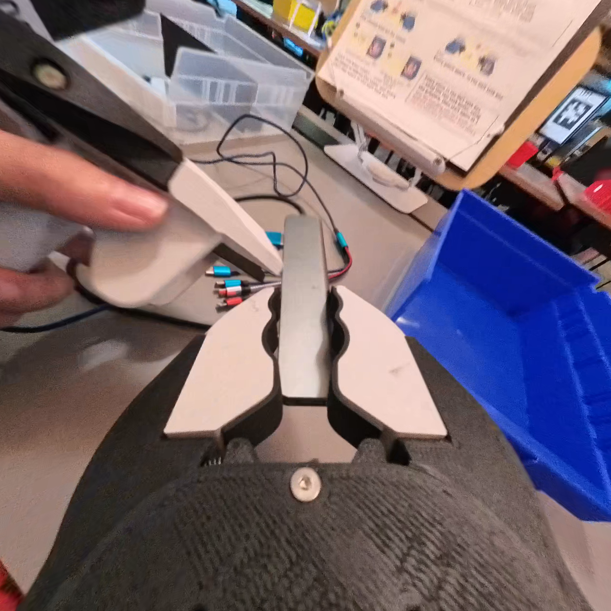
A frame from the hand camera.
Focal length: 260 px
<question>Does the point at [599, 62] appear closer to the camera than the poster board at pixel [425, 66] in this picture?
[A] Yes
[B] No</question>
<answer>[B]</answer>
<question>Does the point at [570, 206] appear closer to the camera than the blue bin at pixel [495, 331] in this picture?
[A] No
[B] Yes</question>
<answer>[A]</answer>
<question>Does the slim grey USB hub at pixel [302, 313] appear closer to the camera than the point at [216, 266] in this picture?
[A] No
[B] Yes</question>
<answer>[B]</answer>
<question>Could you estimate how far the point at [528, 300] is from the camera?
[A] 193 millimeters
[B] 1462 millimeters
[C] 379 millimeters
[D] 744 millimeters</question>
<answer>[C]</answer>
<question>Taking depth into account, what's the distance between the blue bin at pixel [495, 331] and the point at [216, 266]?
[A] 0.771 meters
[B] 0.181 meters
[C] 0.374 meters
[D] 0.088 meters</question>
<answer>[C]</answer>
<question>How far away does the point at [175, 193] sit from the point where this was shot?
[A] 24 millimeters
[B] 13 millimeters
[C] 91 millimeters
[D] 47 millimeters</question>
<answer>[C]</answer>
